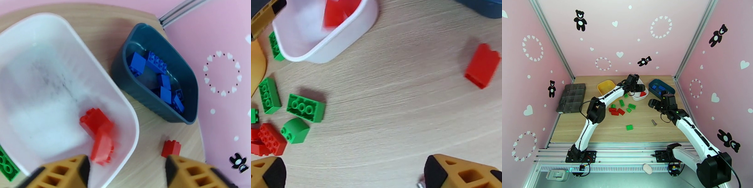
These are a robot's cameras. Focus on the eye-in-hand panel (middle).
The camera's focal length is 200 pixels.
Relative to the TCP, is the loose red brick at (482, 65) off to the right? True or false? True
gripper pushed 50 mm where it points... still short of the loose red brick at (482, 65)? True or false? True
